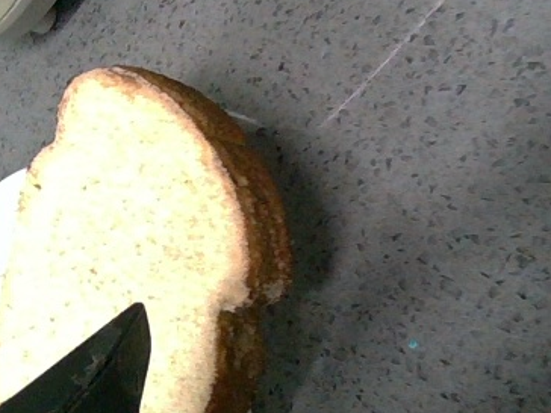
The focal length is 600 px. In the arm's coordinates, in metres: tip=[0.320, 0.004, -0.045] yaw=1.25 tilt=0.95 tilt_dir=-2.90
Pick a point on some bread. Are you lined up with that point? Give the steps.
Bread: pixel (138, 239)
Where the gripper would land if lowered vertically: (483, 323)
Error right in the image ≈ -0.073 m
Error up in the image ≈ 0.020 m
Image right, in the arm's axes = (cos(yaw), sin(yaw)) = (cos(1.25), sin(1.25)) = (0.315, 0.949)
Image up, in the arm's axes = (-sin(yaw), cos(yaw)) = (-0.949, 0.315)
Move = error right × image right + error up × image up = -0.073 × (0.315, 0.949) + 0.020 × (-0.949, 0.315) = (-0.042, -0.063) m
New position = tip + move = (0.320, 0.004) + (-0.042, -0.063) = (0.278, -0.059) m
Distance to move = √((-0.042)² + (-0.063)²) = 0.076 m
Lined up (within 0.02 m)? 0.076 ≥ 0.02, so no
